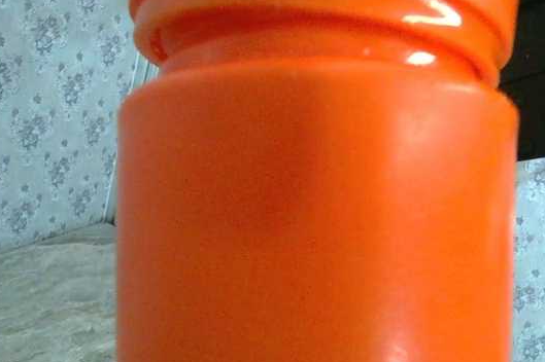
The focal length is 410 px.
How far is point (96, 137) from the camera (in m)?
0.666
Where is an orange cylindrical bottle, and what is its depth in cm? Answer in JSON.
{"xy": [315, 160], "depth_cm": 4.3}
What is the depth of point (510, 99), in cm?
12.4
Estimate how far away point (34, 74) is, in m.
0.517
